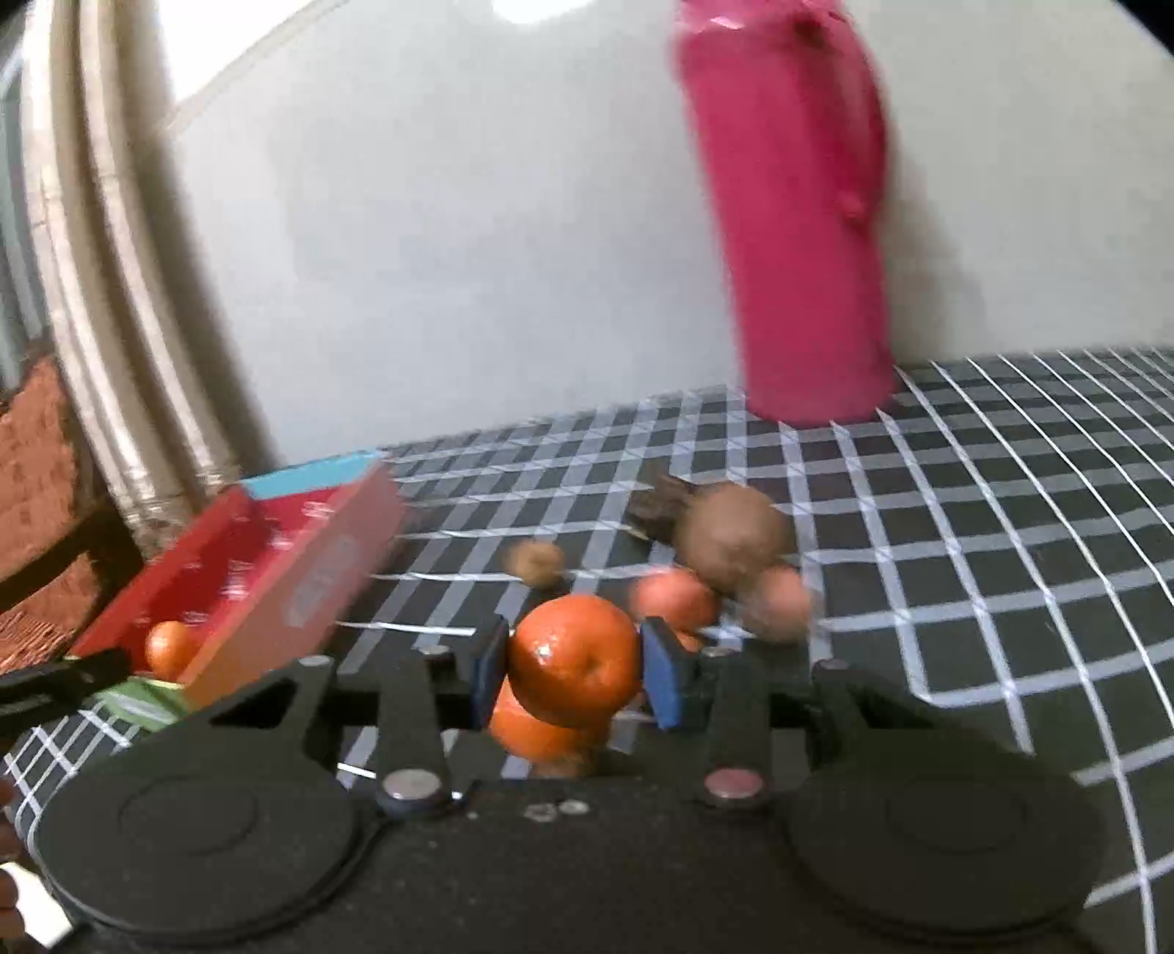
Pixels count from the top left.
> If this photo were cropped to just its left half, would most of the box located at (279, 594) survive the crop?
Yes
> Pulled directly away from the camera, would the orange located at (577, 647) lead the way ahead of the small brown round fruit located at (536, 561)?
No
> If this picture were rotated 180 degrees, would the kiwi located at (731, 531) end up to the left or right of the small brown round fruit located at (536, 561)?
Left
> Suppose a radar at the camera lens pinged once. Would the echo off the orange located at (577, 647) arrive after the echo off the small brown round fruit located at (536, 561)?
No
